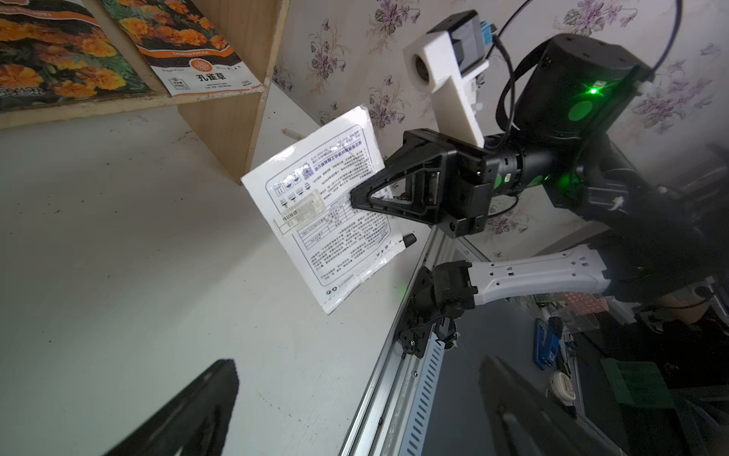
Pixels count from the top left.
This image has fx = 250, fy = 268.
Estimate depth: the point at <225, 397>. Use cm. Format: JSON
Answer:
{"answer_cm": 8.7}
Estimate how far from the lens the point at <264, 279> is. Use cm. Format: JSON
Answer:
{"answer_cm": 43.9}
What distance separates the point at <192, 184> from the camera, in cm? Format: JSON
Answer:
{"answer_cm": 46.0}
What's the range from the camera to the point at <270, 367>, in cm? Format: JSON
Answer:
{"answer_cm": 38.1}
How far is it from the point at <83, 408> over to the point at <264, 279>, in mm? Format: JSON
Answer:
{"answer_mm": 233}
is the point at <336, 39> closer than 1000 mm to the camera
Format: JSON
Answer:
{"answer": true}
